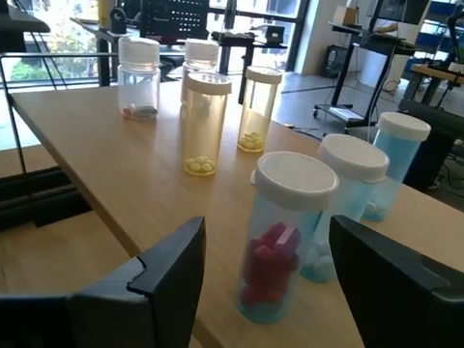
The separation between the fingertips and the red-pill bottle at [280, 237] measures 0.5 inches.
